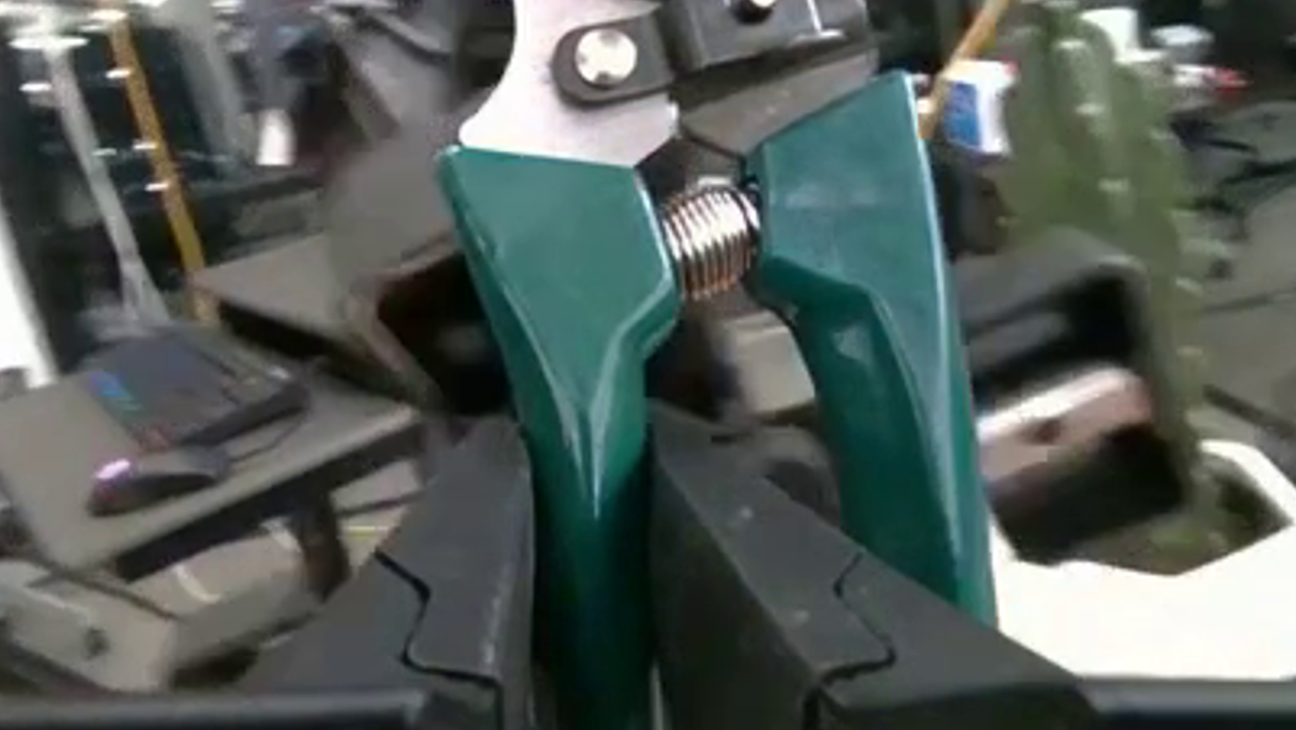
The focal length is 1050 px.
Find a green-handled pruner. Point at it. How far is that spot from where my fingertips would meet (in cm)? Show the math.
Where the fingertips would meet: pixel (600, 457), depth: about 10.9 cm
Green-handled pruner: pixel (690, 8), depth: about 10.7 cm
Forward = object depth - fingertip depth = 10.7 - 10.9 = -0.2 cm
Right of the fingertips: about 0.9 cm
Down from the fingertips: about -4.6 cm
Distance = sqrt(forward^2 + right^2 + down^2) = sqrt((-0.2)^2 + 0.9^2 + (-4.6)^2) = 4.7 cm
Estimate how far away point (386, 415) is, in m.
1.032
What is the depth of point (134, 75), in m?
3.405
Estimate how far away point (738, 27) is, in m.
0.106
